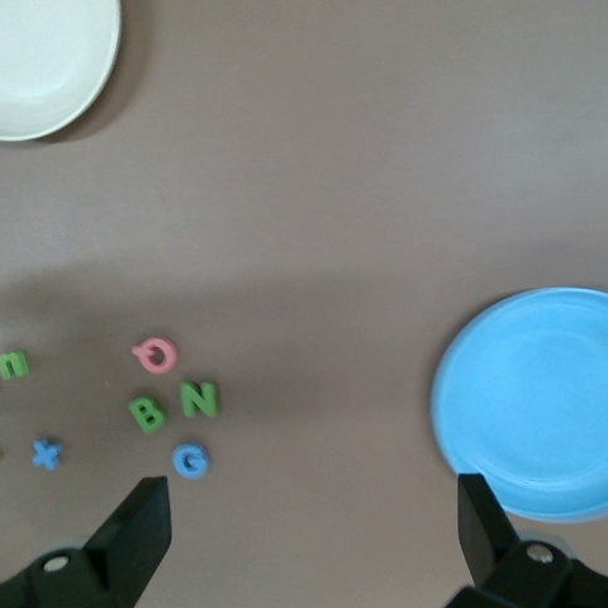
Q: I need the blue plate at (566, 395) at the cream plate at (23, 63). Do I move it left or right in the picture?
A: left
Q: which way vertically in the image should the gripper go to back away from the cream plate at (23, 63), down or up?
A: down
